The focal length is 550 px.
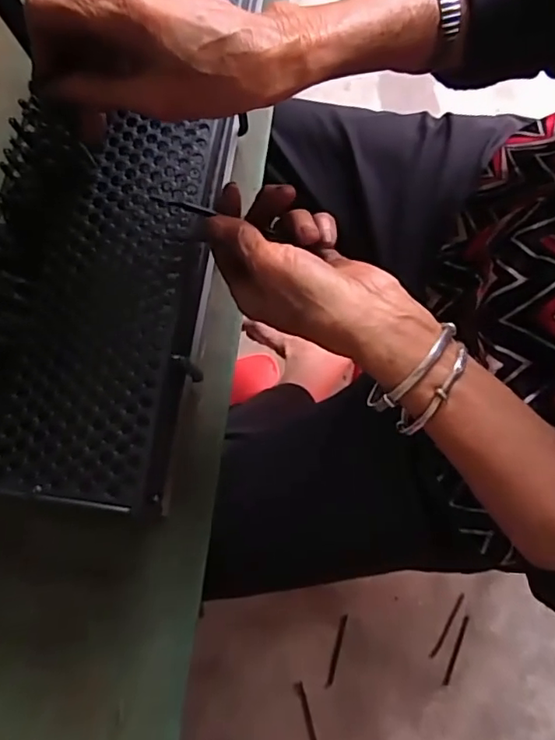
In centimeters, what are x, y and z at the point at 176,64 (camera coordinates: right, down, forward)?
(-4.8, -14.8, 24.0)

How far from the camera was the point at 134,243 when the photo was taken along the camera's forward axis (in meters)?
0.359

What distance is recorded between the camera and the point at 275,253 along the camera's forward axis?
0.301 metres

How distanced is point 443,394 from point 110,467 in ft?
0.647

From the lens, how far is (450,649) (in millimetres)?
977

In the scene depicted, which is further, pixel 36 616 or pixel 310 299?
pixel 36 616

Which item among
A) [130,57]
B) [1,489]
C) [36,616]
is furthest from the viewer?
[36,616]

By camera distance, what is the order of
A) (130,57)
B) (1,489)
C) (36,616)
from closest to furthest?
(130,57)
(1,489)
(36,616)

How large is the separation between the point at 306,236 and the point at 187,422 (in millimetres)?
173

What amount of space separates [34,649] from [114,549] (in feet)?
0.255

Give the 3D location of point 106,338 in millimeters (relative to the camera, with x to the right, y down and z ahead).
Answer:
(-108, -27, 352)

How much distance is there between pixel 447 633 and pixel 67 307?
869 mm

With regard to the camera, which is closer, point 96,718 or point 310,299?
point 310,299

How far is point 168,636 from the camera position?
0.427 m

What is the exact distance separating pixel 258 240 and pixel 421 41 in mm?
155

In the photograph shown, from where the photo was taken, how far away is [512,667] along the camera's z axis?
0.961 metres

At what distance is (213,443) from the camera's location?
42.8 centimetres

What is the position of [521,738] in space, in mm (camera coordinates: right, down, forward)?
(367, 526, 955)

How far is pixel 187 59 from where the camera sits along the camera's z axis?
0.778 ft

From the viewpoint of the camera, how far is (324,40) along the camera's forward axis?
0.265 m

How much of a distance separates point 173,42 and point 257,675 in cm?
96.5

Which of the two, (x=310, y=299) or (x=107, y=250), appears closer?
(x=310, y=299)

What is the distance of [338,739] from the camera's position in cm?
96.9
